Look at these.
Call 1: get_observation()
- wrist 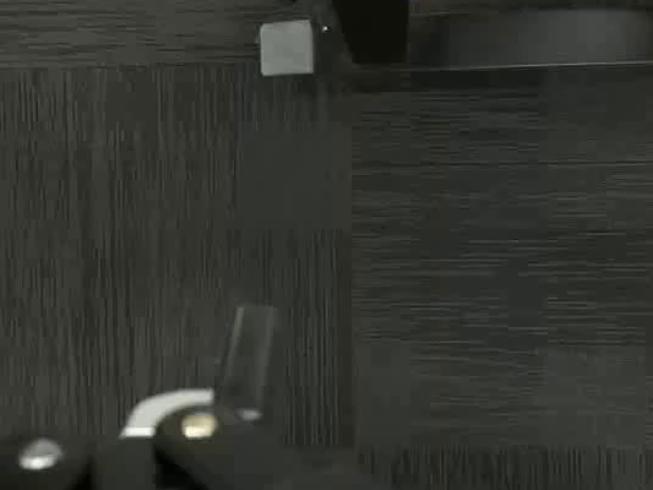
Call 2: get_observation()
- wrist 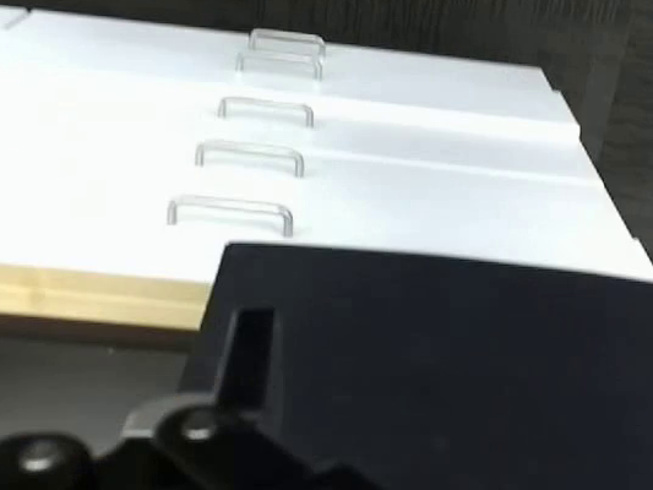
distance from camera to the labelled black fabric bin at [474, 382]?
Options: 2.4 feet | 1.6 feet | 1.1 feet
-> 1.6 feet
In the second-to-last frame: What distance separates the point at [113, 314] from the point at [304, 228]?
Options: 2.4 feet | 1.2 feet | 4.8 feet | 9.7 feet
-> 1.2 feet
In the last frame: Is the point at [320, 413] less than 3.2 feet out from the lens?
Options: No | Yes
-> Yes
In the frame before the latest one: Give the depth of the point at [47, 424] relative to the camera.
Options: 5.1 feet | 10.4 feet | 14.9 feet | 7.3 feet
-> 5.1 feet
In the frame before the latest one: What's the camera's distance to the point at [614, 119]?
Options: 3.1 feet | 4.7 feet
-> 4.7 feet
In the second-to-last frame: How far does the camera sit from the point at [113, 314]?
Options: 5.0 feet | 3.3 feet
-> 5.0 feet
